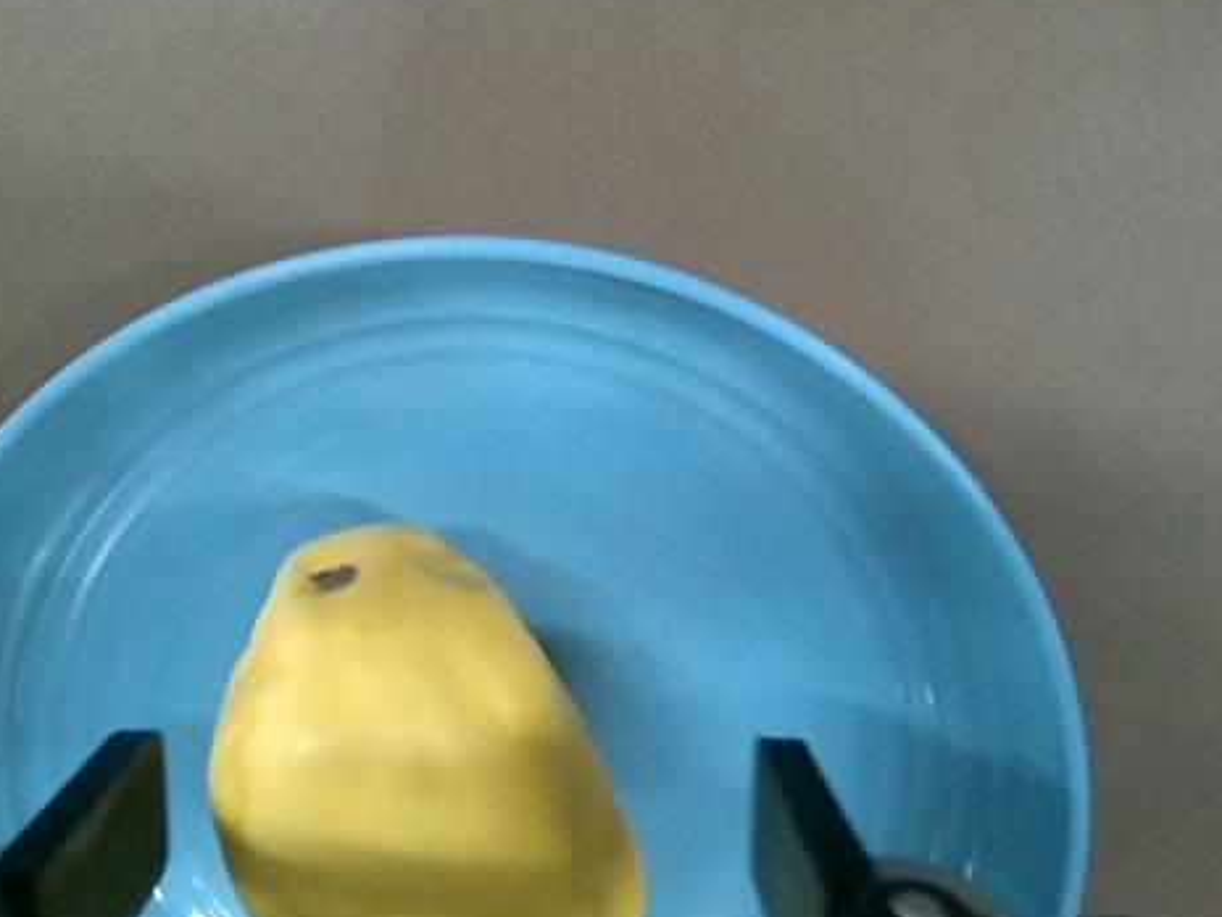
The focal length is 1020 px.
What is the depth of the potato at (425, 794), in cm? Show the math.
Actual size ≈ 5.0 cm
Opposite edges: (235, 879), (582, 726)
Apparent size = sqrt((582 - 235)^2 + (879 - 726)^2) = 379 px
Depth = focal length * actual size / apparent size = 1020 * 5.0 / 379 = 13.5 cm
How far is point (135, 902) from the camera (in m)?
0.138
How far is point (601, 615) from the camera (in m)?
0.171
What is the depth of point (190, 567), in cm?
17.1
